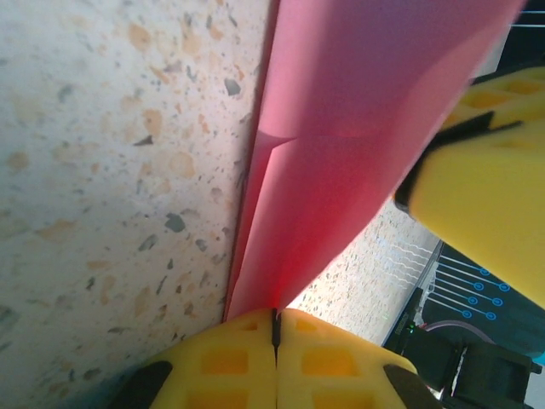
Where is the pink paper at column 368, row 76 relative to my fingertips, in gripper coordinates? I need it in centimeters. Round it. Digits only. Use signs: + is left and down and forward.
[-2, -7, 1]
